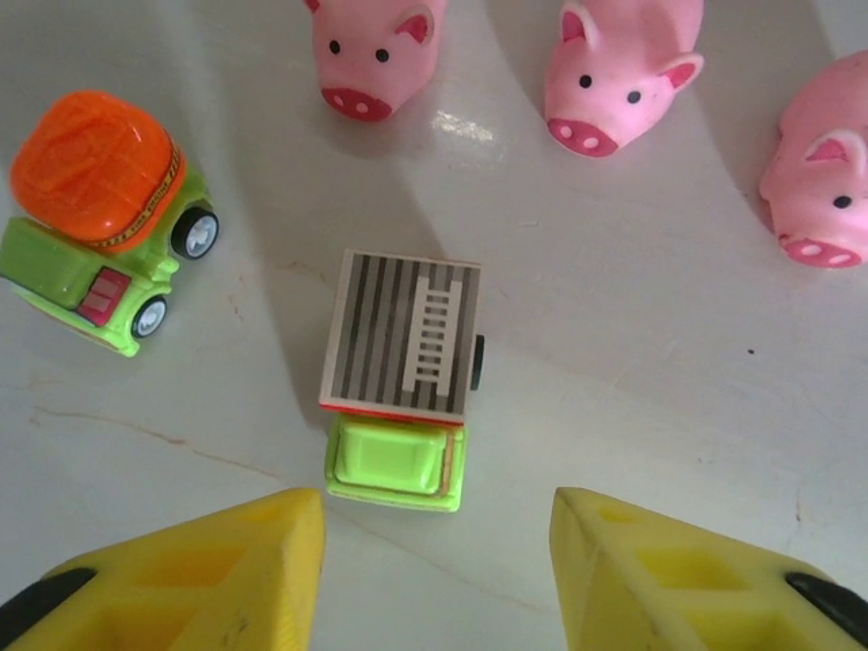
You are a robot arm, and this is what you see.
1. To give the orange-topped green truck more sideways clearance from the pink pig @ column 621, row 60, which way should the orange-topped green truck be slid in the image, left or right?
left
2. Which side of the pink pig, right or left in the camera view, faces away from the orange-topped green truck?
right
